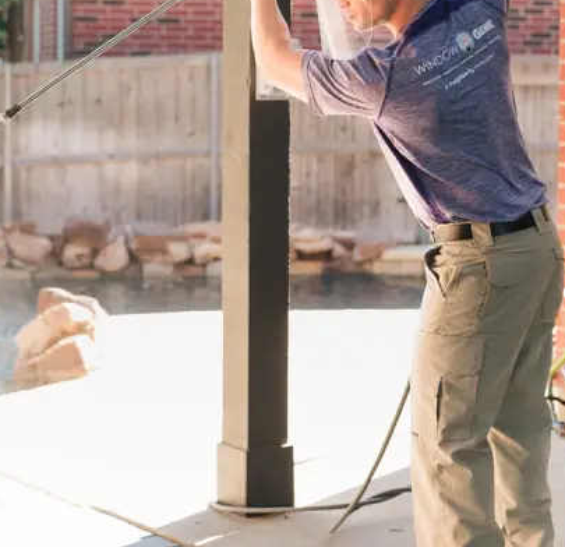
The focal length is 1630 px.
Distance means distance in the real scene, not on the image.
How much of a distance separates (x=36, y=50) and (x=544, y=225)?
18657 mm

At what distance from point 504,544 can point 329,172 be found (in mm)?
14165

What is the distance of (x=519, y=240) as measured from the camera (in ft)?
14.0

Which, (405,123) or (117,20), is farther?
(117,20)

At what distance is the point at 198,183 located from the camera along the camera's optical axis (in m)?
18.4

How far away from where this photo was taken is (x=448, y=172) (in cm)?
422

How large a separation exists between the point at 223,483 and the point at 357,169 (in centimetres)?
1263

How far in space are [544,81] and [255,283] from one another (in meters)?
13.3

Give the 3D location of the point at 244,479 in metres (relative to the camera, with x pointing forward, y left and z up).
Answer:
(6.00, 0.14, -0.76)

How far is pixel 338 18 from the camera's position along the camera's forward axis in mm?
4407

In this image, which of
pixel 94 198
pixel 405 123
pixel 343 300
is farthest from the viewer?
pixel 94 198

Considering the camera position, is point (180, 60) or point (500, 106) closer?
point (500, 106)

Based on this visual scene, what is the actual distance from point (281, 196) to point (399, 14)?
1747 mm

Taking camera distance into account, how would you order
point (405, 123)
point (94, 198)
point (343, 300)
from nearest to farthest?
point (405, 123)
point (343, 300)
point (94, 198)

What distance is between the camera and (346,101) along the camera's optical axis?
13.8 ft

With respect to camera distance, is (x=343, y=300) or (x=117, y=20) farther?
(x=117, y=20)

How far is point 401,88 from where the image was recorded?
411cm

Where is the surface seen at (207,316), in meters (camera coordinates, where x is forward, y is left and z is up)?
(11.44, 0.53, -0.30)

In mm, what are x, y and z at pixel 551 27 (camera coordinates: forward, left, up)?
(20552, -3393, 3103)

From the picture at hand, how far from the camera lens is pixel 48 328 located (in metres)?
11.5

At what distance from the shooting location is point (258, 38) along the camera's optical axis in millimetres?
4382

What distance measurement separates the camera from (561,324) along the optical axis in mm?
7699

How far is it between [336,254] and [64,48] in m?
4.54
